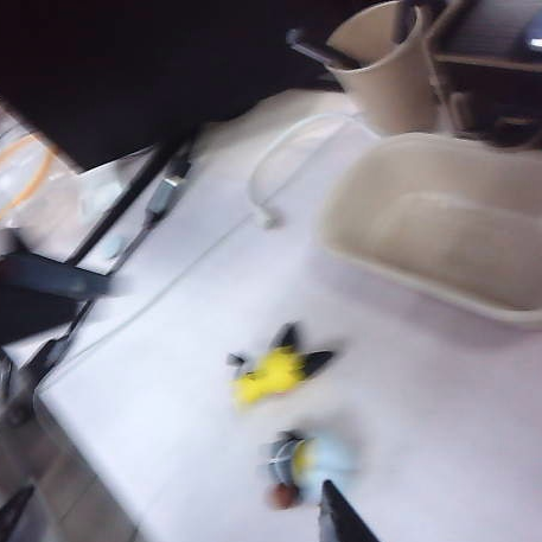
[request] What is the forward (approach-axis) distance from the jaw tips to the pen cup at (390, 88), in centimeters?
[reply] ~36.3cm
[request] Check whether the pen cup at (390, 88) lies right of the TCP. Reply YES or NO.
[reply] YES
